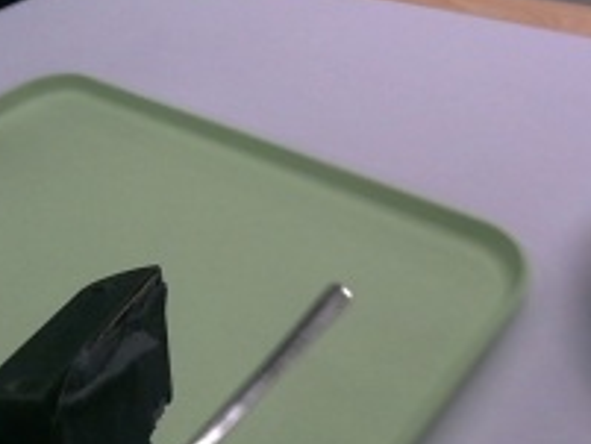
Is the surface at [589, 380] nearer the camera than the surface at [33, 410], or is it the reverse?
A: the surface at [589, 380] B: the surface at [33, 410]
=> B
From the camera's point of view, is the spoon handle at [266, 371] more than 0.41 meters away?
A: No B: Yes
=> A
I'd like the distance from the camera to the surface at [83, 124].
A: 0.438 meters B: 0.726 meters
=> A
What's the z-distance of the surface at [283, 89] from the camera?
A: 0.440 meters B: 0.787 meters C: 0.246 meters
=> A
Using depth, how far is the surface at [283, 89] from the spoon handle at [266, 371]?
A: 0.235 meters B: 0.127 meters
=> A
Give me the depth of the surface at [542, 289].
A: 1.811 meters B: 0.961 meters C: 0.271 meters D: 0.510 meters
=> C
